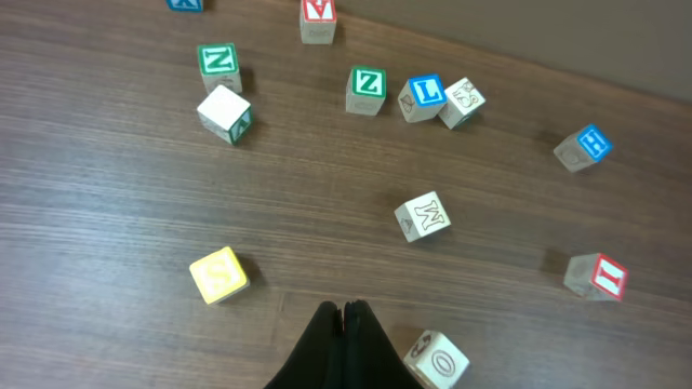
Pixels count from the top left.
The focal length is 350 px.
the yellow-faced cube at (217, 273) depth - 239 mm
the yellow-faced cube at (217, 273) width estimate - 31 mm
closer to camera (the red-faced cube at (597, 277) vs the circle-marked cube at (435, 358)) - the circle-marked cube
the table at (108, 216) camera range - 266 mm
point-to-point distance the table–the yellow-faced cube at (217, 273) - 104 mm
